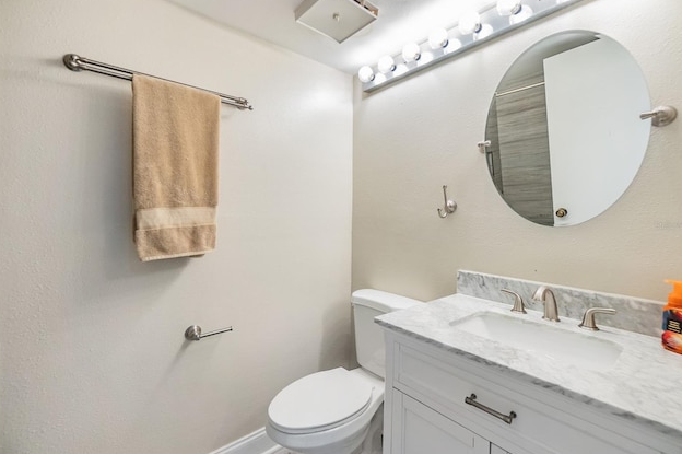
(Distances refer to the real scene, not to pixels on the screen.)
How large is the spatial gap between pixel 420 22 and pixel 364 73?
41cm

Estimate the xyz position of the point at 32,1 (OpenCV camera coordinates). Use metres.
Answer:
(-1.02, -0.75, 1.03)

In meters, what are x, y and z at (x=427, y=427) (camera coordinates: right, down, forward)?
(0.26, 0.61, 0.93)

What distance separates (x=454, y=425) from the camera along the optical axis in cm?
87

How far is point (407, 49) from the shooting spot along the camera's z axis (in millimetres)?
1485

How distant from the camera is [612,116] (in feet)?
3.30

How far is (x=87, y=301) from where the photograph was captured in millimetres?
1135

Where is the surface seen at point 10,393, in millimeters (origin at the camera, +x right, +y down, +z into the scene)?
(-1076, 541, 1013)

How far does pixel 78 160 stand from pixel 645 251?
1.94 m

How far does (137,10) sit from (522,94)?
5.12 ft

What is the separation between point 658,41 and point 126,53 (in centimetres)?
182

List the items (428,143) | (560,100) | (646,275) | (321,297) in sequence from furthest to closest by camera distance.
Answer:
(321,297) → (428,143) → (560,100) → (646,275)

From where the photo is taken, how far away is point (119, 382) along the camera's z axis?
1200mm

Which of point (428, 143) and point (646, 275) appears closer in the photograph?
point (646, 275)

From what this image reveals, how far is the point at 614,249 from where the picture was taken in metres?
1.00

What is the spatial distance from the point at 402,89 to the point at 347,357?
64.3 inches

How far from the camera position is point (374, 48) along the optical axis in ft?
5.31

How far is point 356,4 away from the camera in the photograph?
48.3 inches

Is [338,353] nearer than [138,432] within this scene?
No

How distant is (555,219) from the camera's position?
1.13 m

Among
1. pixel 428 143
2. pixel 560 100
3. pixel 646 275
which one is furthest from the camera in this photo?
pixel 428 143

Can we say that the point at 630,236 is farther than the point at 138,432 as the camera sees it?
No

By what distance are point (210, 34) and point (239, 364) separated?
156 cm
